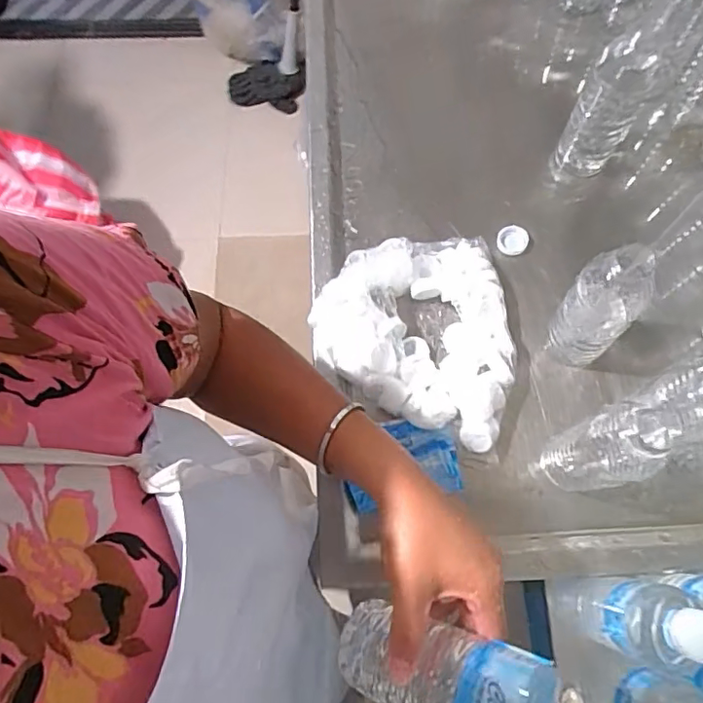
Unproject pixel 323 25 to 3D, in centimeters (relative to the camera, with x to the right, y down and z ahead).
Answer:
(-3.7, -43.4, 73.2)

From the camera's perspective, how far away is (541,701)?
0.30 m

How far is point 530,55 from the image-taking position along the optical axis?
0.74 m

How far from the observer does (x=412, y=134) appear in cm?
85.9

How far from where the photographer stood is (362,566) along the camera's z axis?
1.627 feet

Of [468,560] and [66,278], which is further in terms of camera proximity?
[468,560]

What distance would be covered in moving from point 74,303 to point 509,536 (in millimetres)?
420

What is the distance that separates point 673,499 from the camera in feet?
1.65

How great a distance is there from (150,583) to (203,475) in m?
0.05

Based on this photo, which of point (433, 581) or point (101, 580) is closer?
point (101, 580)

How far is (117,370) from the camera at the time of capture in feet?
0.82

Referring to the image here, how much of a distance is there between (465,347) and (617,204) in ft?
0.95

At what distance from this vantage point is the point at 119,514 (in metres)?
0.23

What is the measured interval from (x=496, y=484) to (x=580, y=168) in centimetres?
38.0

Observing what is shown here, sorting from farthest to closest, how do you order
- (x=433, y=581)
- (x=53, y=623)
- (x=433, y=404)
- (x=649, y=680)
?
(x=433, y=404), (x=649, y=680), (x=433, y=581), (x=53, y=623)

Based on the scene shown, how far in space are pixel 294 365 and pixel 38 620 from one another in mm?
252

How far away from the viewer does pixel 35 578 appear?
0.20m

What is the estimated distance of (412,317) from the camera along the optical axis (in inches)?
23.27

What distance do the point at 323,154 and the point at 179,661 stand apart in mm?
559

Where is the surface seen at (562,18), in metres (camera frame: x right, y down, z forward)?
(0.277, -0.437, 0.721)

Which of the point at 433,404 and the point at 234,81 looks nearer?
the point at 433,404

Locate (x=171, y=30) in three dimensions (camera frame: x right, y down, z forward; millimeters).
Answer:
(-626, -1119, 1914)

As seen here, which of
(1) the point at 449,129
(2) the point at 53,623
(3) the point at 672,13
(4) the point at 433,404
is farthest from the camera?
(1) the point at 449,129
